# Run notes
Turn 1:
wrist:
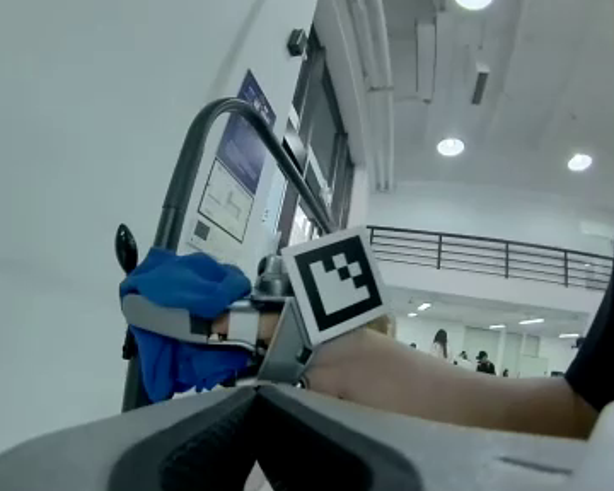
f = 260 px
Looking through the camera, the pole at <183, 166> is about 24.2 centimeters away.
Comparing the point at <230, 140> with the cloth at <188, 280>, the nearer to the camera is the cloth at <188, 280>.
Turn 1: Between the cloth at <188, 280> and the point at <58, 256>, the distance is 48.2 centimeters.
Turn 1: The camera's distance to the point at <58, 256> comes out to 38.3 centimeters.
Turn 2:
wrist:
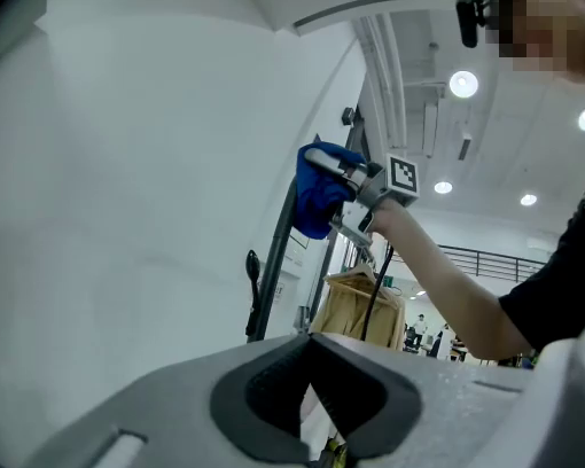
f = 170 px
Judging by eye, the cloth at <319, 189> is 28.2 centimeters from the camera.
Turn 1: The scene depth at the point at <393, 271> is 501.7 centimeters.
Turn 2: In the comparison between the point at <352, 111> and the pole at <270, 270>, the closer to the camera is the pole at <270, 270>.
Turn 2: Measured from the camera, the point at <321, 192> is 28.1 centimeters away.
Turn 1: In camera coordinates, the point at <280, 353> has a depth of 15.1 centimeters.
